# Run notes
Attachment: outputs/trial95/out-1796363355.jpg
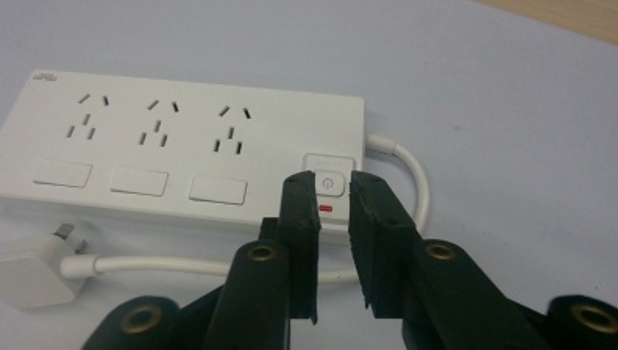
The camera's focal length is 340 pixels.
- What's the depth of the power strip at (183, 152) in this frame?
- About 19.1cm
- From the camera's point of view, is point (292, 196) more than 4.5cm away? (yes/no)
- Yes
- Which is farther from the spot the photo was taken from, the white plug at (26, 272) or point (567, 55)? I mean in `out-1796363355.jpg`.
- Point (567, 55)
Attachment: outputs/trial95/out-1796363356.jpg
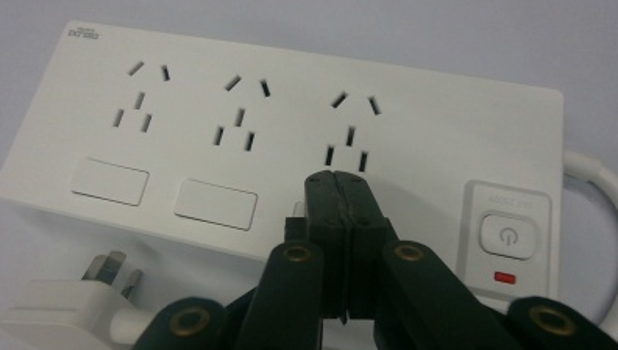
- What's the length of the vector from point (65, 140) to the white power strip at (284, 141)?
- About 9.2cm
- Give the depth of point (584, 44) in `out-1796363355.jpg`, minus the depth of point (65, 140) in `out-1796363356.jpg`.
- 12.0cm
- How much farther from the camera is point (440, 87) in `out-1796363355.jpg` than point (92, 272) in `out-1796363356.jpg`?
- 10.3cm
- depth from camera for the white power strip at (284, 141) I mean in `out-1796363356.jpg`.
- About 13.1cm
